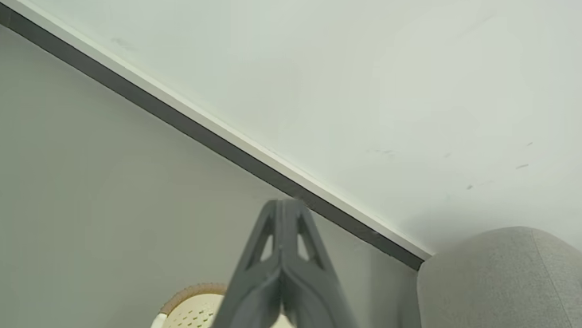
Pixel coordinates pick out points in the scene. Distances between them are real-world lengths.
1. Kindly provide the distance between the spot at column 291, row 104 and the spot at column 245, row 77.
9.4 centimeters.
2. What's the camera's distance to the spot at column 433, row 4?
58.1 centimeters.
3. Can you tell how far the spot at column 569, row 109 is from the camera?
65.1 centimeters.
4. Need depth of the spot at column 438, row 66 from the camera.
63.4 centimeters.
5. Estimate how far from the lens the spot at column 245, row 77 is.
67.9 centimeters.
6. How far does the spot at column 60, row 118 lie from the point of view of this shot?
61.7 centimeters.
